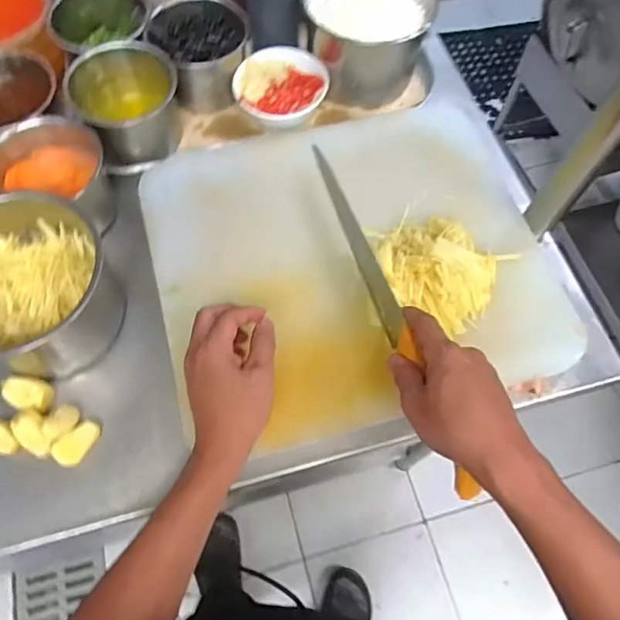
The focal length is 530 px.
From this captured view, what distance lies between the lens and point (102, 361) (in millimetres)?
522

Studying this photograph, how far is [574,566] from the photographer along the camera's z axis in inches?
12.73

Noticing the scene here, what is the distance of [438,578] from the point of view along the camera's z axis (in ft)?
4.009

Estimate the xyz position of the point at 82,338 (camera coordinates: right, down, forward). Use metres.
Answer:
(-0.219, 0.027, 0.500)

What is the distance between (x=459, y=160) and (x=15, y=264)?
47.1 cm

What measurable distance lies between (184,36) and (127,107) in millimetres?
118

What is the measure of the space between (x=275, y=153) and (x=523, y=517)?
0.423 metres

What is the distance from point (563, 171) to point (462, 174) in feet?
0.344

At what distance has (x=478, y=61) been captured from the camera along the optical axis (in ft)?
6.184

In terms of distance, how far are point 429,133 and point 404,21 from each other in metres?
0.141

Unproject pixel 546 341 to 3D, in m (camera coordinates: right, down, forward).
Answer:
(0.230, 0.031, 0.522)

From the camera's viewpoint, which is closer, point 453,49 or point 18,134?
point 18,134

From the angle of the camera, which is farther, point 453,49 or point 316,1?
point 453,49

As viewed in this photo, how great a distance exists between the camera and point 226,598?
3.719ft

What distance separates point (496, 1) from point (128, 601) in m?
2.259

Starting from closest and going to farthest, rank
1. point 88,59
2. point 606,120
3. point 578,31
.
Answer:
point 606,120 → point 88,59 → point 578,31

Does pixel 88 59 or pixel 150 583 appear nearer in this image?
pixel 150 583

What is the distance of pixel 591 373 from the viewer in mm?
540

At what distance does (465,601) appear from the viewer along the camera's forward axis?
1.193 m

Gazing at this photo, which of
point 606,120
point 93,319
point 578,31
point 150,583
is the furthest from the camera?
point 578,31

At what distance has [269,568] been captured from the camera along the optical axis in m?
1.283

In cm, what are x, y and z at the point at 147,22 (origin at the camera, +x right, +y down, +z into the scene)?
(-19.0, -33.6, 59.7)

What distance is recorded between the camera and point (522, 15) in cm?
187.7
